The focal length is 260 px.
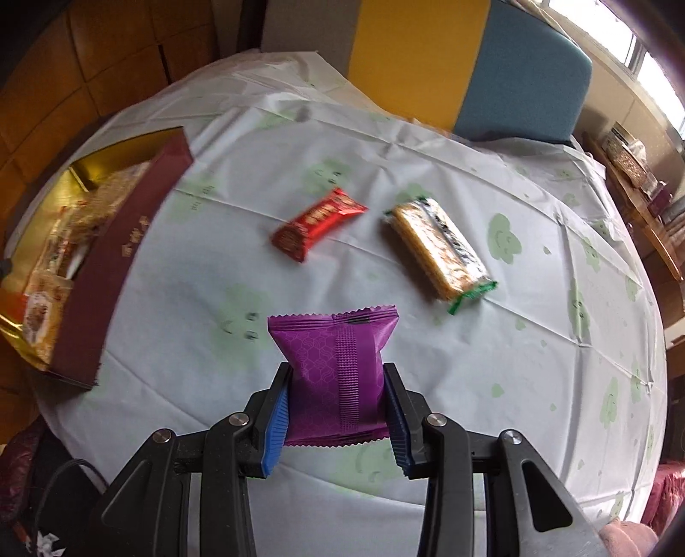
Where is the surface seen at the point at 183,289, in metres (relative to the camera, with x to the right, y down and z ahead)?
(-0.119, -0.008, 0.180)

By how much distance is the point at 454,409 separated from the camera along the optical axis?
158mm

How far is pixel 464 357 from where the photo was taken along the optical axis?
0.573 ft

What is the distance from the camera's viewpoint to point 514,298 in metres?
0.199

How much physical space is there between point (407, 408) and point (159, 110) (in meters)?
0.631

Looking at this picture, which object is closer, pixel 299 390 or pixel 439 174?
pixel 299 390

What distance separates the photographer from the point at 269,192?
227 millimetres

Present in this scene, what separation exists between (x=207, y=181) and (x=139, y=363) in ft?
0.613

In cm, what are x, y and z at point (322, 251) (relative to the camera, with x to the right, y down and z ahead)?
(-1.1, -3.7, 20.3)

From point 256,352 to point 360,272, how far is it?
0.095 metres

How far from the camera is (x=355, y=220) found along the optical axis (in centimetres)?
21.9

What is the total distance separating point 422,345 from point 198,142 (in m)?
0.337

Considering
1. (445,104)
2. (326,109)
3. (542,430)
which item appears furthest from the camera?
(445,104)

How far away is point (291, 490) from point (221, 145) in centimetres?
34.1

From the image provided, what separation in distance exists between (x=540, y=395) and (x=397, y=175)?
0.822ft

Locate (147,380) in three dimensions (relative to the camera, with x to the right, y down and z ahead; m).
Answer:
(-0.137, 0.059, 0.148)

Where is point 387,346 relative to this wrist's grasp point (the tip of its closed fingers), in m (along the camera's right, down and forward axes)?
(0.033, -0.004, 0.046)

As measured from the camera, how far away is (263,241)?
20.4 centimetres

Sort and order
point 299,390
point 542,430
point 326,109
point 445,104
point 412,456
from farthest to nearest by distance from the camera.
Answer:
point 445,104 > point 326,109 > point 542,430 > point 299,390 > point 412,456

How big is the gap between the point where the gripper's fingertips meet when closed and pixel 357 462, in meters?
0.066

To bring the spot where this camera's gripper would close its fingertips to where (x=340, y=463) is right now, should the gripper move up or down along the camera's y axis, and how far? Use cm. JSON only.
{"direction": "down", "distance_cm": 6.4}

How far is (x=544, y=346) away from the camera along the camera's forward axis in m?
0.180

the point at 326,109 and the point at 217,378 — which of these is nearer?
the point at 217,378

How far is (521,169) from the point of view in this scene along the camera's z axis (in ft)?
1.573

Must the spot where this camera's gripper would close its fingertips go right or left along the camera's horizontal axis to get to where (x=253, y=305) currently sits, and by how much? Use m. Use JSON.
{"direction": "left", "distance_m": 0.060}

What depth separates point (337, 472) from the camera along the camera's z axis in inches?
5.39
